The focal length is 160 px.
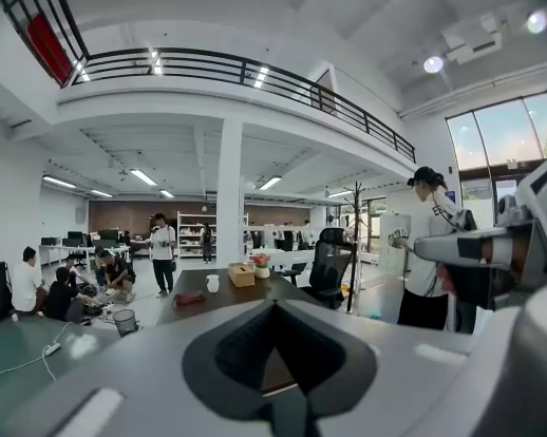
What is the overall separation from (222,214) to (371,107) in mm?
4229

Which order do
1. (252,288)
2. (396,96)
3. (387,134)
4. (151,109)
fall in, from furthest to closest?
(396,96) → (387,134) → (151,109) → (252,288)

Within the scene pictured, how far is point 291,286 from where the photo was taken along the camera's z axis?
3.248 ft

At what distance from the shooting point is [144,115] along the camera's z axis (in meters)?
1.211

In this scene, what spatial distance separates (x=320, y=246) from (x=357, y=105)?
3354 millimetres

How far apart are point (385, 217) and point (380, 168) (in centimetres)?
240.4

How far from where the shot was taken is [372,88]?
306.9cm

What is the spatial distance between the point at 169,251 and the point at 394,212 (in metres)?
6.095

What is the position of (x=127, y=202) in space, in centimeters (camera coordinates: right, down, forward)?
(-502.3, -60.6, 435.7)

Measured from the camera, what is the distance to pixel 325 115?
190.1 centimetres

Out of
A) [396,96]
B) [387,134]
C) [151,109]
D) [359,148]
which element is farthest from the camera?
[396,96]

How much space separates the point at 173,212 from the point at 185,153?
2.930 meters

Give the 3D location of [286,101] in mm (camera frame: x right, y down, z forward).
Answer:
(154, -1407, 1678)

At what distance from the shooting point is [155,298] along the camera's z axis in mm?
2396

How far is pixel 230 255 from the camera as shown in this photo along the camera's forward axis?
4.946ft

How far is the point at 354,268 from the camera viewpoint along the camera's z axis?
5.751 ft

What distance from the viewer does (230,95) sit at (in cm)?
144.3

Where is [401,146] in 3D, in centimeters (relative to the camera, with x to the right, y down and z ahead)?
(355.3, -205.2, 351.6)

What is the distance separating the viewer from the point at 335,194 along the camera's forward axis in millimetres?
4883

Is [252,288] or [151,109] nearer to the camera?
[252,288]

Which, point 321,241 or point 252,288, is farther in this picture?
point 321,241

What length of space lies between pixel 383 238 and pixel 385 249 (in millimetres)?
362

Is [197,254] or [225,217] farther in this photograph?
[197,254]
